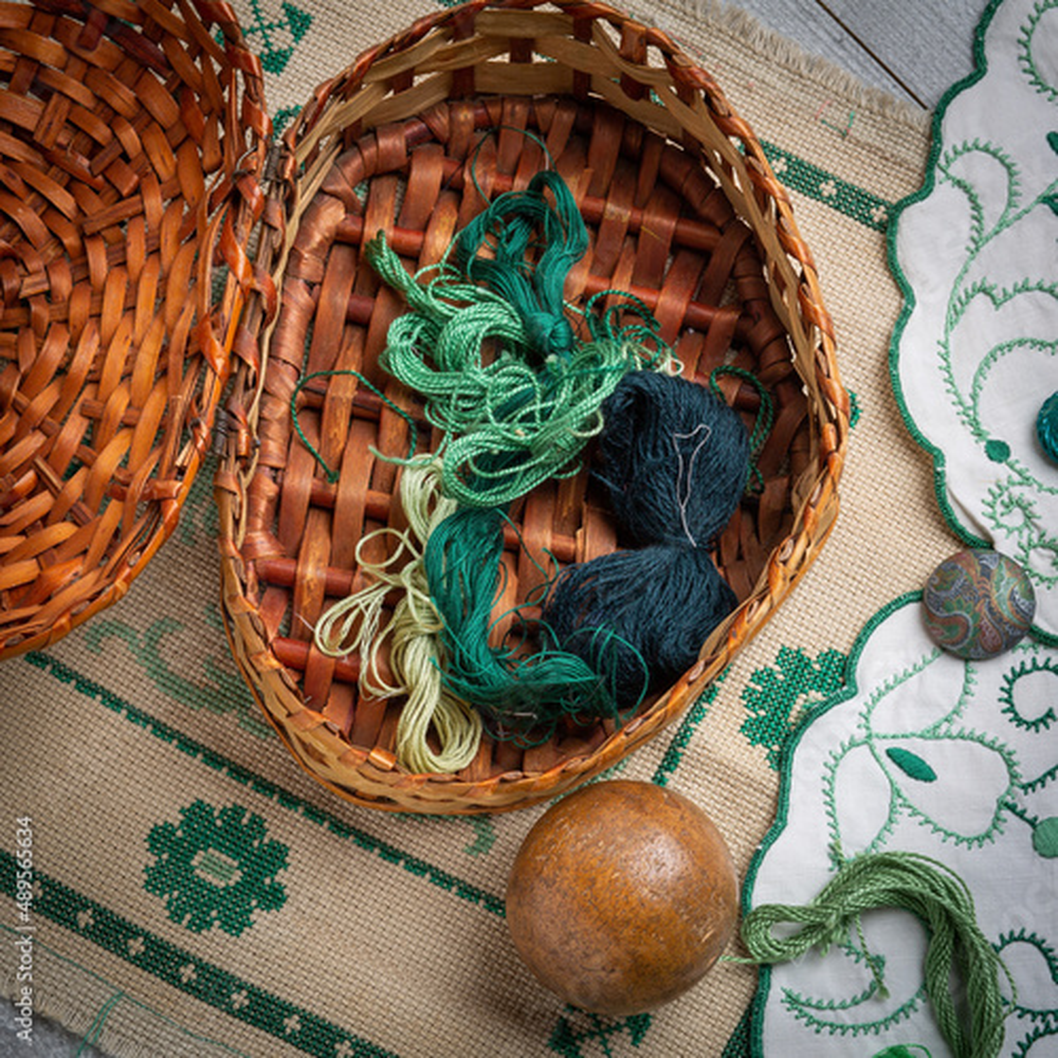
Query: distance from camera to the skein of thread seen at <667, 530>? Report lengths in centimetres. Just the number.
Result: 53.3
Query: Compute the depth of the pale yellow thread skein seen at <407, 635> in camera coordinates. Report lengths in centimetres. Just the number.
Result: 54.1
Query: From the camera, how far is the tangled green yarn seen at <513, 345>? Report lengths in centimetres. Just the number.
Result: 55.9
Query: Estimate the distance that separates the pale yellow thread skein seen at <407, 635> and the wooden ball seen at <623, 898>. Report lengths in centimetres. Just the number.
Result: 11.4
